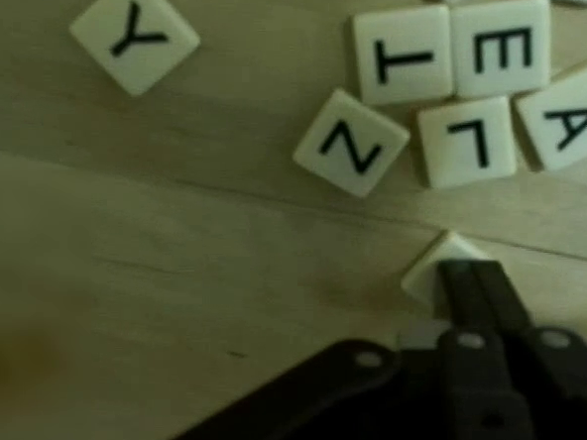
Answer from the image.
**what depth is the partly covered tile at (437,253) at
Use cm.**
17.0 cm

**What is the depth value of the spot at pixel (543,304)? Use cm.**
17.6 cm

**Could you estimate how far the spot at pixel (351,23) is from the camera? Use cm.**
14.5 cm

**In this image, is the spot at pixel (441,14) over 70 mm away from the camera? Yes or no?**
Yes

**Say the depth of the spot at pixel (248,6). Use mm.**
146 mm

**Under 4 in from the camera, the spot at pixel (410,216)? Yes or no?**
No

